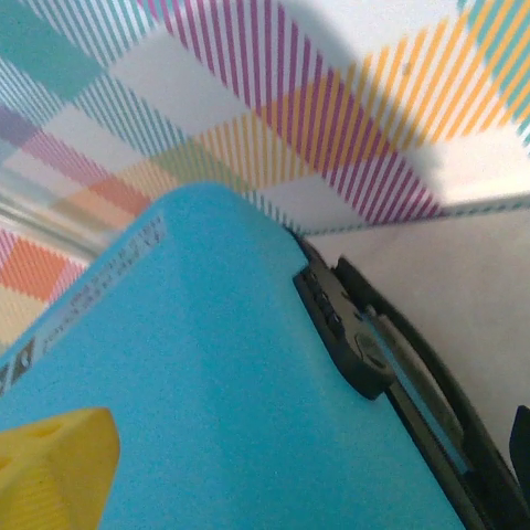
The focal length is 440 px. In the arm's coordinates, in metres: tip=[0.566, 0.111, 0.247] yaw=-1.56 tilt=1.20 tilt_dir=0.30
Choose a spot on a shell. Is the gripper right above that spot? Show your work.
Shell: at (181, 385)
Where the gripper would land: (520, 508)
Error right in the picture: about -0.079 m
Error up in the picture: about 0.036 m
Picture right, in the arm's axes = (cos(yaw), sin(yaw)) = (cos(-1.56), sin(-1.56)) = (0.011, -1.000)
Picture up, in the arm's axes = (-sin(yaw), cos(yaw)) = (1.000, 0.011)
Move = error right * picture right + error up * picture up = -0.079 * (0.011, -1.000) + 0.036 * (1.000, 0.011) = (0.035, 0.079) m
Target = tip + move = (0.566, 0.111) + (0.035, 0.079) = (0.601, 0.190) m
Length of the move = sqrt(0.035^2 + 0.079^2) = 0.086 m
Lined up (within 0.02 m)? 0.086 >= 0.02, so no
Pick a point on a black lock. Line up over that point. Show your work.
Black lock: at (340, 327)
Where the gripper would land: (520, 508)
Error right in the picture: about -0.031 m
Error up in the picture: about 0.062 m
Picture right, in the arm's axes = (cos(yaw), sin(yaw)) = (cos(-1.56), sin(-1.56)) = (0.011, -1.000)
Picture up, in the arm's axes = (-sin(yaw), cos(yaw)) = (1.000, 0.011)
Move = error right * picture right + error up * picture up = -0.031 * (0.011, -1.000) + 0.062 * (1.000, 0.011) = (0.062, 0.032) m
Target = tip + move = (0.566, 0.111) + (0.062, 0.032) = (0.628, 0.143) m
Length of the move = sqrt(0.062^2 + 0.032^2) = 0.070 m
Already lined up (within 0.02 m)? 0.070 >= 0.02, so no
